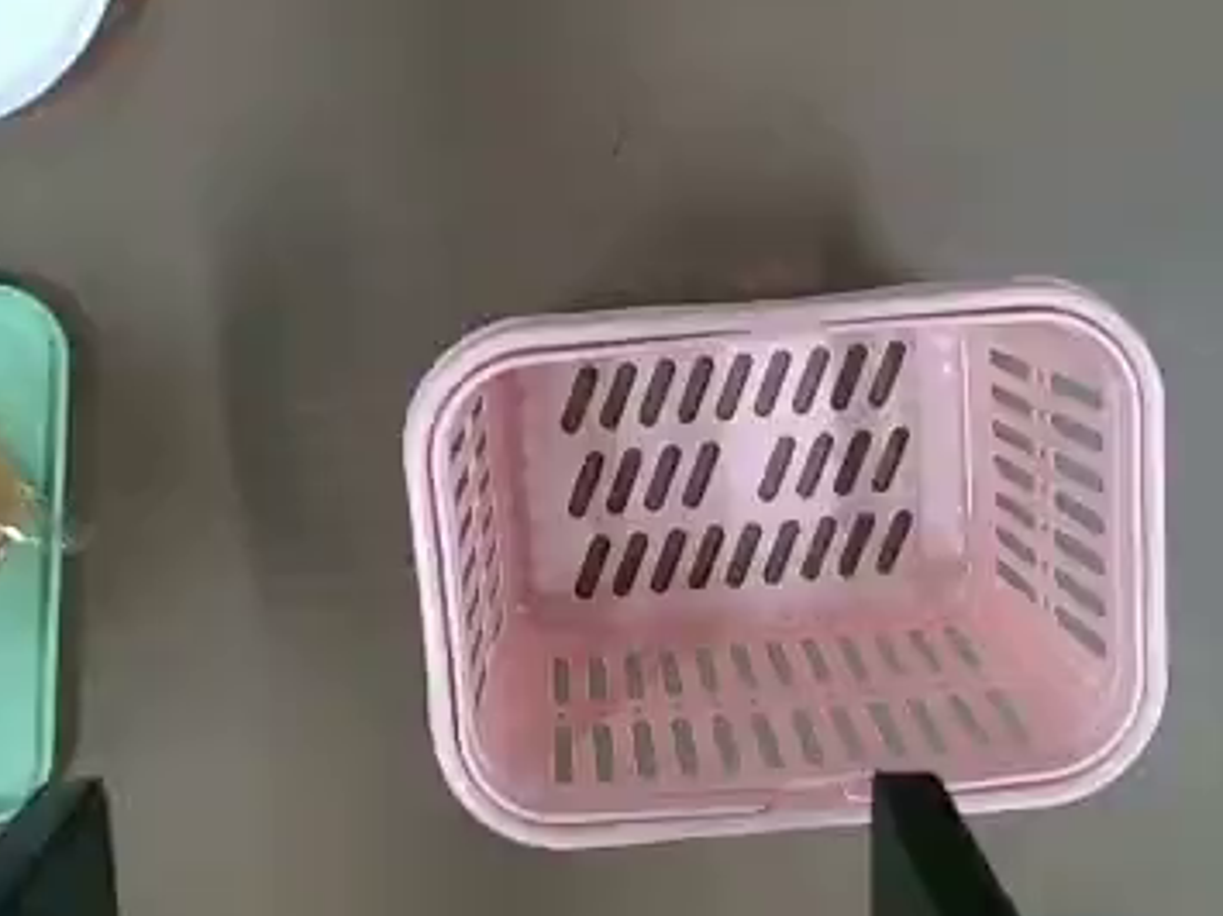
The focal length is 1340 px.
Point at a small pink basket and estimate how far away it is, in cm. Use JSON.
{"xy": [773, 552], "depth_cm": 64.4}
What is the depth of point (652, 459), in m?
0.637
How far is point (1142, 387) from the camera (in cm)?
48.7
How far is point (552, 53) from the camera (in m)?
0.609
